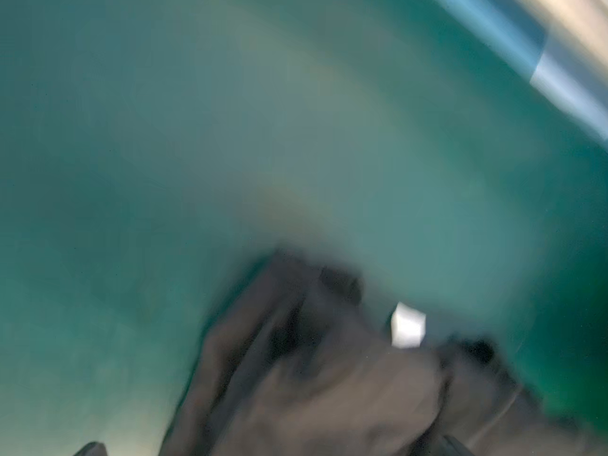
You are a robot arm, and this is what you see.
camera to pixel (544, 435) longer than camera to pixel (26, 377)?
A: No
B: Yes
B
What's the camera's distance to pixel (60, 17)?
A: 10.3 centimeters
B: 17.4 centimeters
B
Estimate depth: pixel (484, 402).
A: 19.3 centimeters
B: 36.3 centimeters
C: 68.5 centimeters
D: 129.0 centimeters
A
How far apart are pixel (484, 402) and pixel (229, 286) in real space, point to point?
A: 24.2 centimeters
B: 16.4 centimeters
B
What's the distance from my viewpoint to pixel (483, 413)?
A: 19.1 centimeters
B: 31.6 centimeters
A
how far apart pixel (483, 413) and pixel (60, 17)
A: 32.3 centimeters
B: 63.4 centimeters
A
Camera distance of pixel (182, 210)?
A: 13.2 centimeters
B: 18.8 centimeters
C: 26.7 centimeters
B
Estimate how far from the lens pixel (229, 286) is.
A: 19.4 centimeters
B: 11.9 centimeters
A
